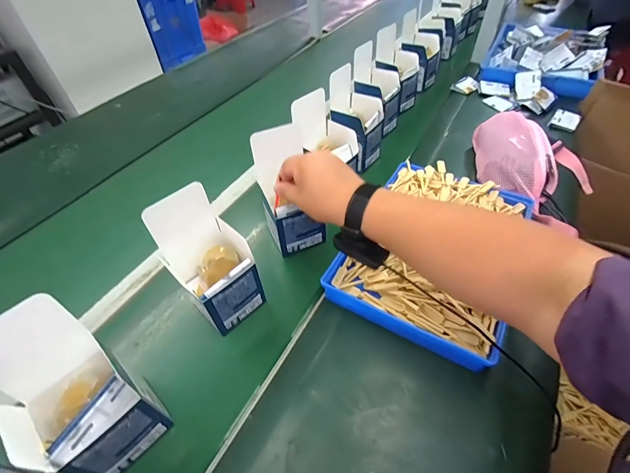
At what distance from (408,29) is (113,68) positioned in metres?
1.821

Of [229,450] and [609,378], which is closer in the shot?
[609,378]

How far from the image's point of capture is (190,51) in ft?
7.278

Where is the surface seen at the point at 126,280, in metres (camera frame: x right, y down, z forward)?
(-0.305, 0.071, 0.530)

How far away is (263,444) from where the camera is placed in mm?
364

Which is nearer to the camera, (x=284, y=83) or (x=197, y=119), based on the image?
(x=197, y=119)

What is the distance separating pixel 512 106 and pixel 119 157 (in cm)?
96.0

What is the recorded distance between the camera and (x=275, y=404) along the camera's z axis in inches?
15.36

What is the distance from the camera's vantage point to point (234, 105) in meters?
0.855

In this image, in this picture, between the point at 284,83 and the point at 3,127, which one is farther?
the point at 3,127

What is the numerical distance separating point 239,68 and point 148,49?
1374mm

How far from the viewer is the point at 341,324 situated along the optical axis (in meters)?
0.449

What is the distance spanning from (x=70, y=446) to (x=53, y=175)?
64.5cm

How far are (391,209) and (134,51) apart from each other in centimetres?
227.1

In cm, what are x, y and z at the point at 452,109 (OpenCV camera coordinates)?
(35.1, -32.3, 83.7)

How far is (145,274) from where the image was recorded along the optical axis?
0.533 metres

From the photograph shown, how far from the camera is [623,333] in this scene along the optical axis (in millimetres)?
216

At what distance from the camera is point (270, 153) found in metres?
0.488

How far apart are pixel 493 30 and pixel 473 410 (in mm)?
971

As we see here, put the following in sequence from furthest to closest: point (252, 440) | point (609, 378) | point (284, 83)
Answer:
point (284, 83)
point (252, 440)
point (609, 378)

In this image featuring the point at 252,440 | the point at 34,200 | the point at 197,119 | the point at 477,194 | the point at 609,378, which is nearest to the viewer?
the point at 609,378

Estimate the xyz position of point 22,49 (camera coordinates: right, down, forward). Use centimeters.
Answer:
(-144.5, -92.4, 161.7)

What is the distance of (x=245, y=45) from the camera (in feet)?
3.789
